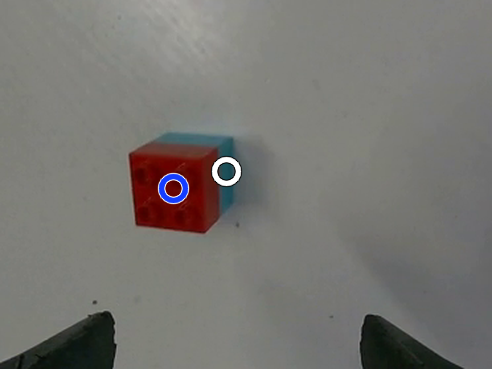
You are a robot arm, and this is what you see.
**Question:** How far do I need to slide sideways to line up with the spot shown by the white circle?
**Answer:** 0.3 in to the left.

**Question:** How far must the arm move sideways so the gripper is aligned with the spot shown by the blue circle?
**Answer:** 1.1 in to the left.

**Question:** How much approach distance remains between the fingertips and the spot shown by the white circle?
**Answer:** Approximately 3.7 in.

